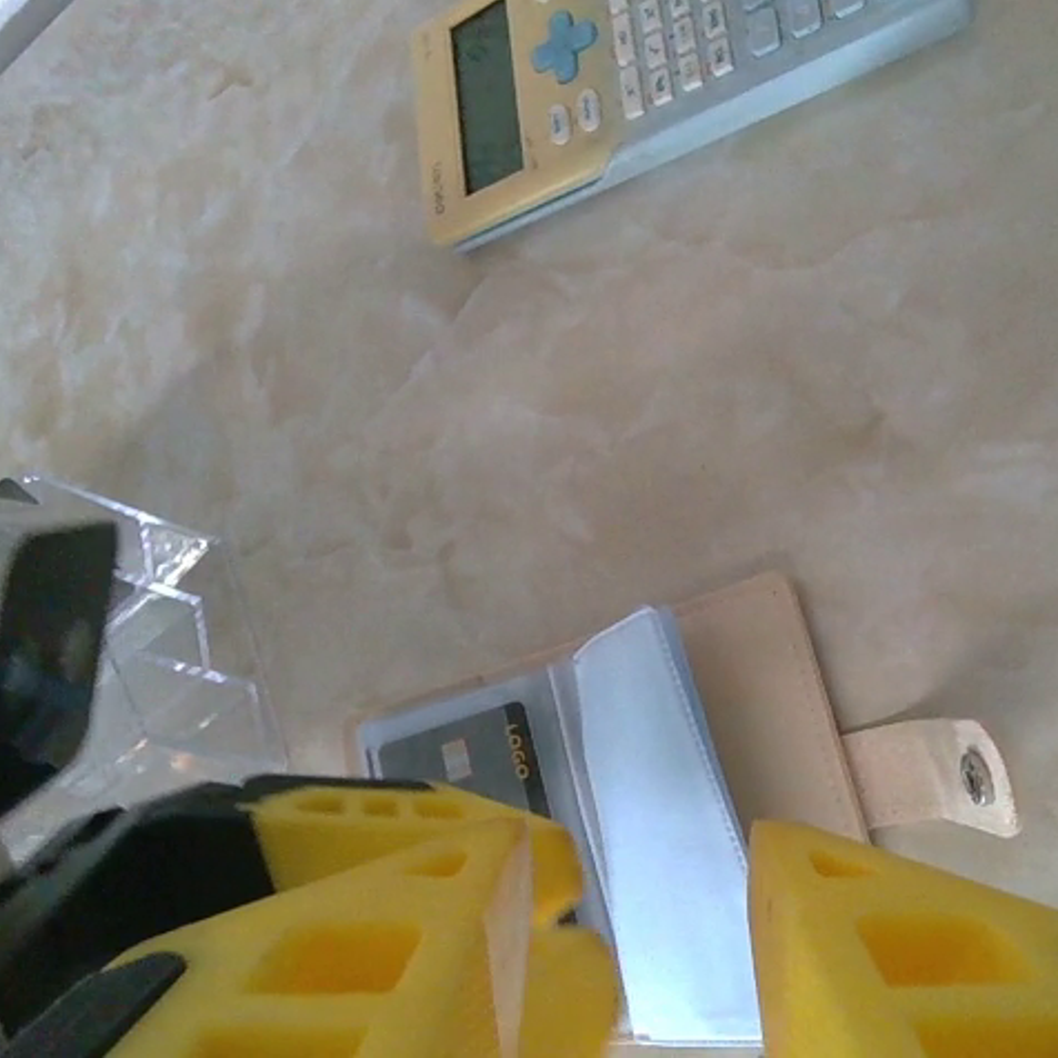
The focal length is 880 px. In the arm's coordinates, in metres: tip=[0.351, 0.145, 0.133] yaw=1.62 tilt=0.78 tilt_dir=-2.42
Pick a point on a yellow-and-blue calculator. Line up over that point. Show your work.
Yellow-and-blue calculator: at (659, 83)
Where the gripper would land: (924, 750)
Gap right in the image ≈ -0.055 m
Gap up in the image ≈ 0.172 m
Image right, in the arm's axes = (cos(yaw), sin(yaw)) = (cos(1.62), sin(1.62)) = (-0.049, 0.999)
Image up, in the arm's axes = (-sin(yaw), cos(yaw)) = (-0.999, -0.049)
Move = gap right × image right + gap up × image up = -0.055 × (-0.049, 0.999) + 0.172 × (-0.999, -0.049) = (-0.169, -0.063) m
New position = tip + move = (0.351, 0.145) + (-0.169, -0.063) = (0.182, 0.082) m
Length of the move = √((-0.169)² + (-0.063)²) = 0.180 m
Lined up already (within 0.02 m)? 0.180 ≥ 0.02, so no
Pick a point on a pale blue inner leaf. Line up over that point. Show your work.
Pale blue inner leaf: at (659, 750)
Where the gripper would land: (924, 750)
Gap right in the image ≈ -0.058 m
Gap up in the image ≈ -0.001 m
Image right, in the arm's axes = (cos(yaw), sin(yaw)) = (cos(1.62), sin(1.62)) = (-0.049, 0.999)
Image up, in the arm's axes = (-sin(yaw), cos(yaw)) = (-0.999, -0.049)
Move = gap right × image right + gap up × image up = -0.058 × (-0.049, 0.999) + (-0.001) × (-0.999, -0.049) = (0.004, -0.058) m
New position = tip + move = (0.351, 0.145) + (0.004, -0.058) = (0.355, 0.087) m
Length of the move = √(0.004² + (-0.058)²) = 0.058 m
Lined up already (within 0.02 m)? 0.058 ≥ 0.02, so no
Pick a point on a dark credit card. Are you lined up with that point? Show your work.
Dark credit card: at (454, 759)
Where the gripper would land: (924, 750)
Gap right in the image ≈ -0.130 m
Gap up in the image ≈ -0.008 m
Image right, in the arm's axes = (cos(yaw), sin(yaw)) = (cos(1.62), sin(1.62)) = (-0.049, 0.999)
Image up, in the arm's axes = (-sin(yaw), cos(yaw)) = (-0.999, -0.049)
Move = gap right × image right + gap up × image up = -0.130 × (-0.049, 0.999) + (-0.008) × (-0.999, -0.049) = (0.014, -0.129) m
New position = tip + move = (0.351, 0.145) + (0.014, -0.129) = (0.365, 0.016) m
Length of the move = √(0.014² + (-0.129)²) = 0.130 m
Lined up (within 0.02 m)? 0.130 ≥ 0.02, so no
